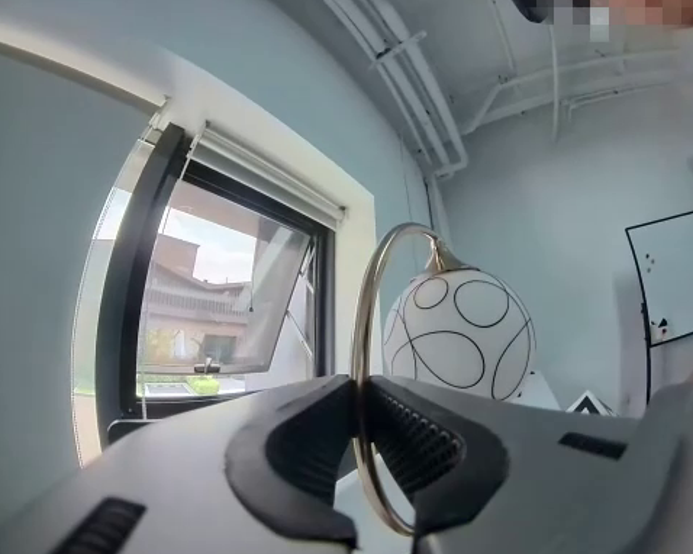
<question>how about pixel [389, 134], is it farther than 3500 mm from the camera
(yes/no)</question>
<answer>No</answer>
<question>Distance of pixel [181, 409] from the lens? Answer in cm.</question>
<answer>Close to 50.2 cm.</answer>
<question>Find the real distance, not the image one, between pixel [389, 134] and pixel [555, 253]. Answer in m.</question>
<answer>Roughly 1.806 m.</answer>
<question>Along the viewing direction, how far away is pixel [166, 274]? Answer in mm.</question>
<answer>The depth is 648 mm.</answer>
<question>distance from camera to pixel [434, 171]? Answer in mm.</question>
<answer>I'd say 2038 mm.</answer>
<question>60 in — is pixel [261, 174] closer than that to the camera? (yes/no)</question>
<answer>Yes</answer>
